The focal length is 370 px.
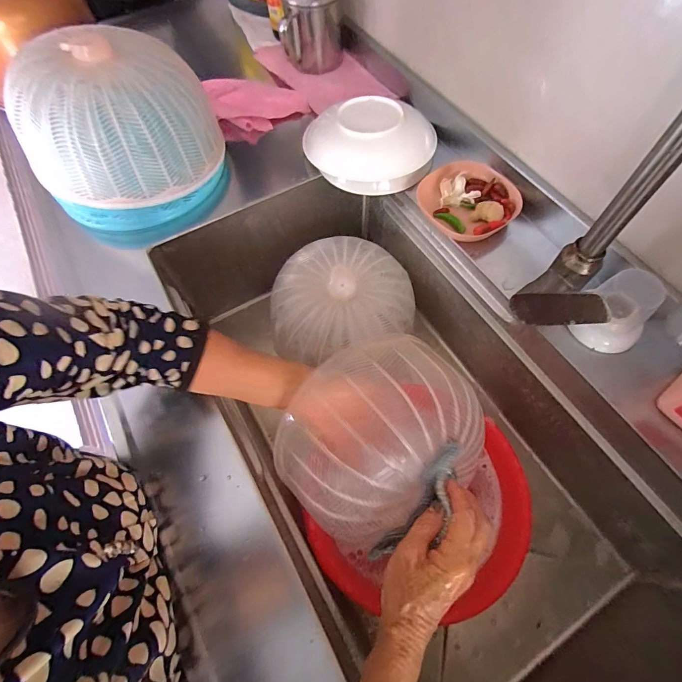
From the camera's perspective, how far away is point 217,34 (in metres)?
0.866

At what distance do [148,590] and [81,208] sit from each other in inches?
18.31

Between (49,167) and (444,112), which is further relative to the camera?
(444,112)

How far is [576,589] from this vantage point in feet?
1.552

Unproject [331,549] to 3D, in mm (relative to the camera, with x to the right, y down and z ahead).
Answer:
(-10, 257, 449)

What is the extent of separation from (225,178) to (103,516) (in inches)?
19.10

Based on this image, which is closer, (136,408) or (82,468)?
(82,468)

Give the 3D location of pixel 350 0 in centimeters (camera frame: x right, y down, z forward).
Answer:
(1.6, -55.5, 60.3)

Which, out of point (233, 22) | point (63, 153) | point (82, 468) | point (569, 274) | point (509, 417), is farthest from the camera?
point (233, 22)

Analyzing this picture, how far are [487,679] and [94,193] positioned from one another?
774 millimetres

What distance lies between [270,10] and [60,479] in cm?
86.2

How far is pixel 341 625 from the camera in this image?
14.02 inches

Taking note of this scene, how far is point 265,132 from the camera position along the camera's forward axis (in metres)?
0.618

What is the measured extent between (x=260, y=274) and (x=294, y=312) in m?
0.161

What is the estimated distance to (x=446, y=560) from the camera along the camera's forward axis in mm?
283

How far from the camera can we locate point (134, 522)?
310mm

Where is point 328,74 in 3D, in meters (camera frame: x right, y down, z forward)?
(-0.021, -0.491, 0.681)

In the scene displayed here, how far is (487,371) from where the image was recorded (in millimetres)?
568

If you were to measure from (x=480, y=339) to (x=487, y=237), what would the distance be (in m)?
0.149

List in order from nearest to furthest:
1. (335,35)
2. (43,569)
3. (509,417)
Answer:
(43,569), (509,417), (335,35)

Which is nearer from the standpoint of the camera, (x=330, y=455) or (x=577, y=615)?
(x=330, y=455)

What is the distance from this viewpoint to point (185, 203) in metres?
0.530

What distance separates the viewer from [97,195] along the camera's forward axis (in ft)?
1.567
